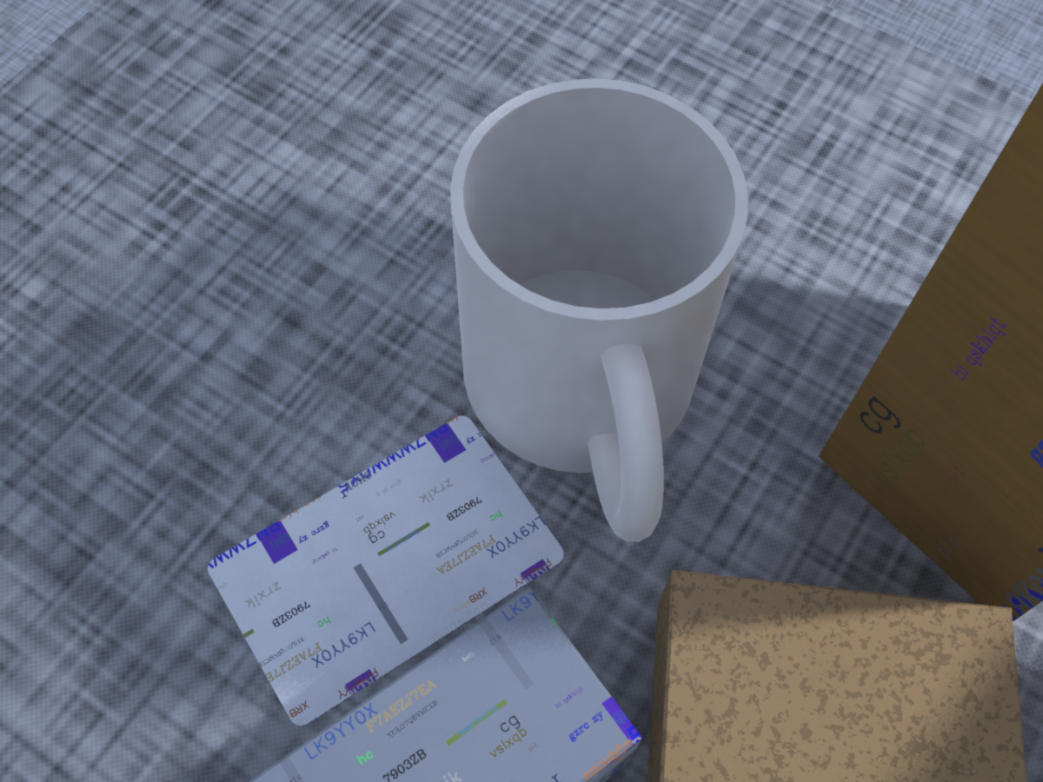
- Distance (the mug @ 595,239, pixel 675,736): 15 centimetres
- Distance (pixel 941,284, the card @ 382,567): 16 centimetres
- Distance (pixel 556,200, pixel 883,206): 12 centimetres
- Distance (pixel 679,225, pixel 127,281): 17 centimetres
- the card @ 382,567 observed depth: 31 centimetres
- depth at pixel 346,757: 25 centimetres
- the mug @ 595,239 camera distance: 34 centimetres
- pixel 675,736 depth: 27 centimetres
